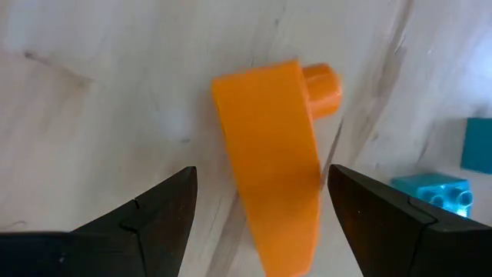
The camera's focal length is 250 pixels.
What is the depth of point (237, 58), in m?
0.13
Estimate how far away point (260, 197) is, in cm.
10.6
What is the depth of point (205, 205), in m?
0.14
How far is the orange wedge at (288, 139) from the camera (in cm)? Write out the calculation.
Real size ≈ 8.2 cm
Edges: (271, 66), (315, 249)
Size in the image = √((315 − 271)² + (249 − 66)²) = 188 px
Depth = focal length × real size ÷ size in the image = 250 × 8.2 ÷ 188 = 10.9 cm
